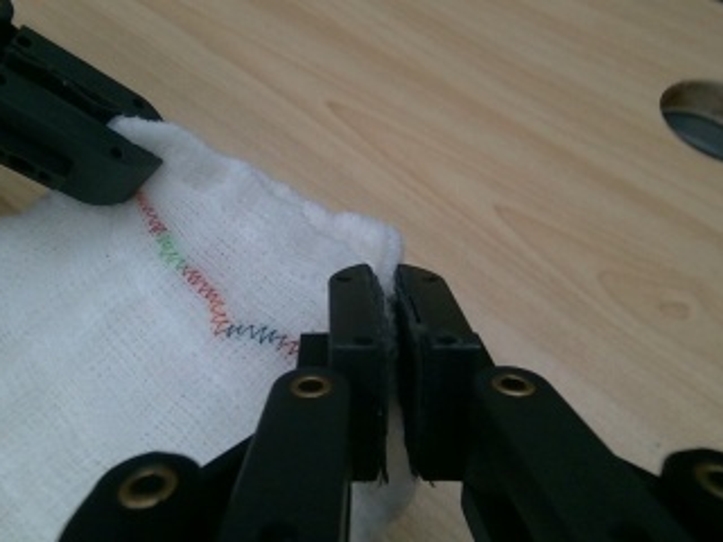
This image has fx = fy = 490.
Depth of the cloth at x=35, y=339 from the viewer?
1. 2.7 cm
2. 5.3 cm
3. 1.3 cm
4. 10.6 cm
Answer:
4.
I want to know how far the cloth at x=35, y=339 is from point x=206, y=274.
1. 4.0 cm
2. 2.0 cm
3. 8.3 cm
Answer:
1.
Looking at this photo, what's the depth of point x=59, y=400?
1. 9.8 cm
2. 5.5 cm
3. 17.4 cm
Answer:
1.
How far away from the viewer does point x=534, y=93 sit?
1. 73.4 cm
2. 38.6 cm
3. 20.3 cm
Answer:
3.
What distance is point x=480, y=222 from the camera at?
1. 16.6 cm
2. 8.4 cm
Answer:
1.
